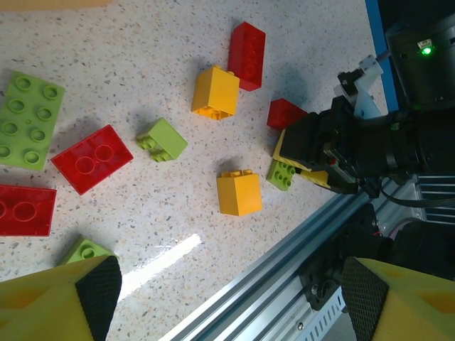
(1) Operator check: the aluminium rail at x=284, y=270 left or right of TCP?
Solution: Right.
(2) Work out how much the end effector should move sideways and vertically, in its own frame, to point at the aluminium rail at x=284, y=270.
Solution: Move 68 mm to the right and 201 mm down.
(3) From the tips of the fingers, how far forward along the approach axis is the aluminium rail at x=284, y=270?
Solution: Around 189 mm to go.
